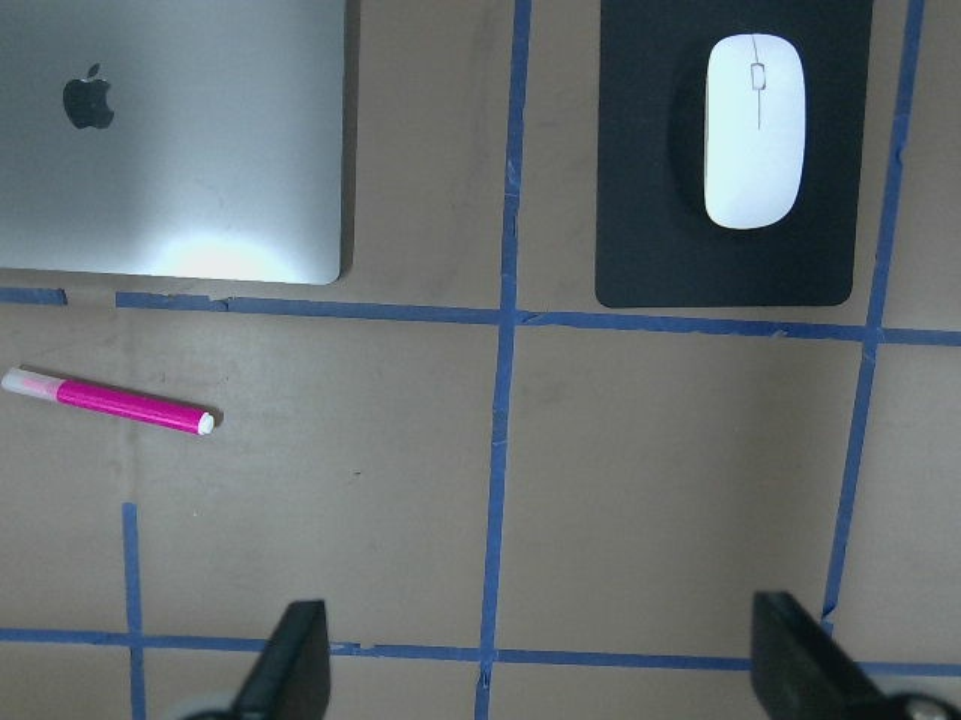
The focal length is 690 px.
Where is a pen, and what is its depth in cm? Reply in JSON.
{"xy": [185, 419], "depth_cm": 44.8}
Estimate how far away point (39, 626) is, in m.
0.480
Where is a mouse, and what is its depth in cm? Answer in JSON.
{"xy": [756, 108], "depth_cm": 40.4}
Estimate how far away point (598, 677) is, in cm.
49.5
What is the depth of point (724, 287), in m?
0.446
